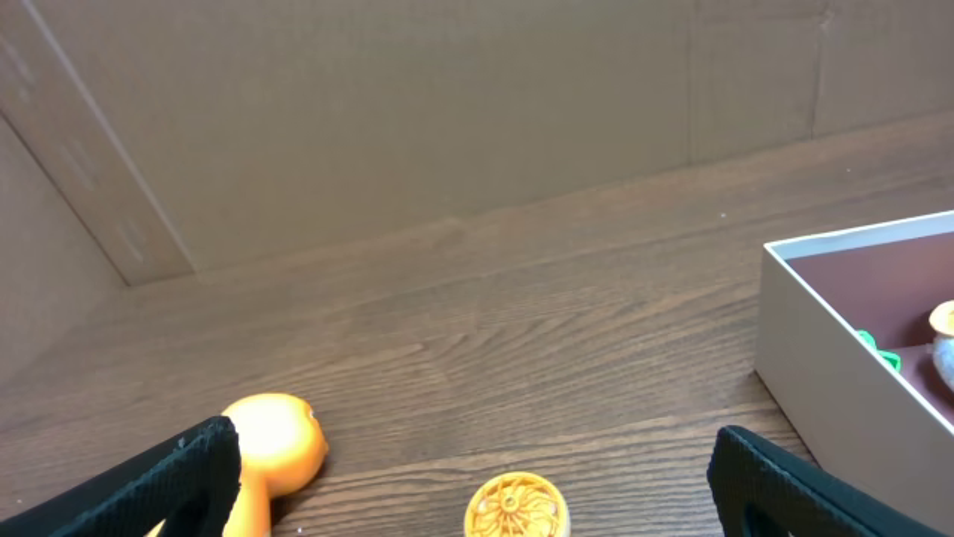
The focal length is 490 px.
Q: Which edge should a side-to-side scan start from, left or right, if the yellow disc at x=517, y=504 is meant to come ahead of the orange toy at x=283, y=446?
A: Right
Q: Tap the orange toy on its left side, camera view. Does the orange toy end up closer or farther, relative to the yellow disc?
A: Closer
